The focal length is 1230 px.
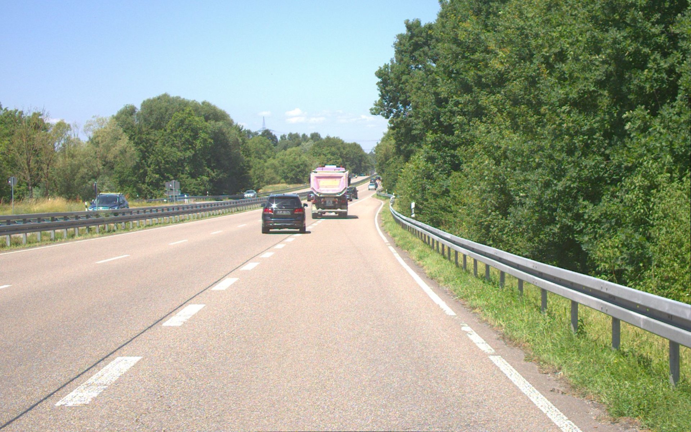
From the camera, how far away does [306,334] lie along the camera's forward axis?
14.1 m

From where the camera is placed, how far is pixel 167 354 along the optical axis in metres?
12.3

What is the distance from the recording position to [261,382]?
34.1 ft

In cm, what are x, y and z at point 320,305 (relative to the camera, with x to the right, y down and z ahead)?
(-33, 136, 1798)

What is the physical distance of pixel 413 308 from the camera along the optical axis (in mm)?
17457

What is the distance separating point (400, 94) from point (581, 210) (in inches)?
2253

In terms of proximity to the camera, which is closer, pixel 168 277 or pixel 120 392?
pixel 120 392

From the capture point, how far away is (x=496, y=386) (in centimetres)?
1033

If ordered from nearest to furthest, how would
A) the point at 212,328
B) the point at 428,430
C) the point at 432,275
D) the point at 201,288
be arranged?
the point at 428,430 < the point at 212,328 < the point at 201,288 < the point at 432,275

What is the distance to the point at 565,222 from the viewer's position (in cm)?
2186

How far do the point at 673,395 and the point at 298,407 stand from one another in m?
2.69

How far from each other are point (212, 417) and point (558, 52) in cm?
1604

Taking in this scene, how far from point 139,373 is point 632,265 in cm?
1126

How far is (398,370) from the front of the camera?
11.2 meters

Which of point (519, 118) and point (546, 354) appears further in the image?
point (519, 118)

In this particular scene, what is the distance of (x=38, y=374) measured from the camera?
10899 millimetres

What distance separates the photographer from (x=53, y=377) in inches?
419

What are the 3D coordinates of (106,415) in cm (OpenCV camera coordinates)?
(-167, 143, 871)

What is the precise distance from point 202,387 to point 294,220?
4264cm

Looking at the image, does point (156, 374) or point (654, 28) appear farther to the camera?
point (654, 28)

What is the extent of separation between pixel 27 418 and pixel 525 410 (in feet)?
11.7

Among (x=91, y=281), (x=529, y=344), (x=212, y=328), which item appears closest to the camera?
(x=529, y=344)

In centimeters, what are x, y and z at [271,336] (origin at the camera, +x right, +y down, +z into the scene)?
(-81, 140, 1387)
